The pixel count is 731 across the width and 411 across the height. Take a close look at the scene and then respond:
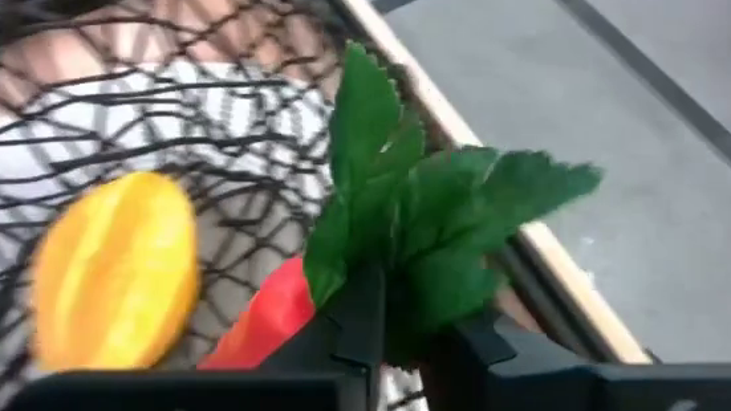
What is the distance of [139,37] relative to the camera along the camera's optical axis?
1.026 feet

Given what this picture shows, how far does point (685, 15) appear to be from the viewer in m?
1.383

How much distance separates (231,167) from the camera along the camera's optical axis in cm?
26.8

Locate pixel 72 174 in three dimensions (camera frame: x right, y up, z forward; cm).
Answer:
(-18.1, 1.9, 26.5)

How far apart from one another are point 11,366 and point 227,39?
24.1 cm

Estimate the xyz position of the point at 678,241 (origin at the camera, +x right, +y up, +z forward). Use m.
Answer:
(0.777, -0.091, 1.063)

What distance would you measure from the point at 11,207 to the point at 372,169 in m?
0.265

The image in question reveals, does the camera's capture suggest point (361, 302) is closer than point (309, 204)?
Yes

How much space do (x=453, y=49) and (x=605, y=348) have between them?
117.1 cm

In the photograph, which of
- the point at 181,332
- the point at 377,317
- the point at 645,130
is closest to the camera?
the point at 377,317

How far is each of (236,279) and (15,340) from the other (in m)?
0.119

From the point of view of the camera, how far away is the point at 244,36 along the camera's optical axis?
0.316 metres

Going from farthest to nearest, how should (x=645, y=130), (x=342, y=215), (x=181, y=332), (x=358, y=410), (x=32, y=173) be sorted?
(x=645, y=130) > (x=32, y=173) > (x=181, y=332) > (x=342, y=215) > (x=358, y=410)

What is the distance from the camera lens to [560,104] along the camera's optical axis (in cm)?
121.6

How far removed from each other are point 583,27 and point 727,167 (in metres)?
0.571

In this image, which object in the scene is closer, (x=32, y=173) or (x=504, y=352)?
(x=504, y=352)

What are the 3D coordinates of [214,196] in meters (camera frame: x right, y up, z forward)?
(-0.090, 0.005, 0.258)

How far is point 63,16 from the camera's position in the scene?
31.3cm

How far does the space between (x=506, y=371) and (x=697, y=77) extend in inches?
63.94

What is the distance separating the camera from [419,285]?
89 millimetres

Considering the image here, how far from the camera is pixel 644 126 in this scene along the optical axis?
3.951ft

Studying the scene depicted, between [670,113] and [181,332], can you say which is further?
[670,113]

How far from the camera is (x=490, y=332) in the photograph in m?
0.068
